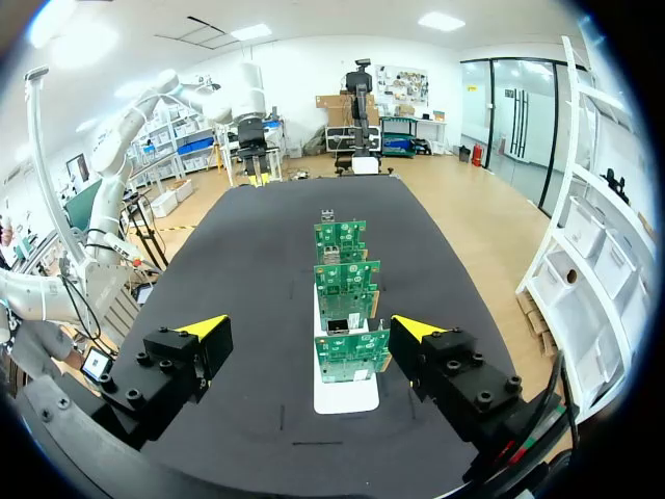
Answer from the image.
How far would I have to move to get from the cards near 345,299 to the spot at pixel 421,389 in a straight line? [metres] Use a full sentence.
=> The distance from the cards near 345,299 to the spot at pixel 421,389 is 0.179 m.
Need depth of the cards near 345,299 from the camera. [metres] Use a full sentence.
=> The cards near 345,299 appear at a camera distance of 0.244 m.
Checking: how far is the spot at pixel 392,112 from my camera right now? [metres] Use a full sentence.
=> The camera's distance to the spot at pixel 392,112 comes out to 3.526 m.
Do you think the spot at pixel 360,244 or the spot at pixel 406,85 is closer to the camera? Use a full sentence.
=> The spot at pixel 360,244 and the spot at pixel 406,85 differ in depth, and the closer of them is the spot at pixel 360,244.
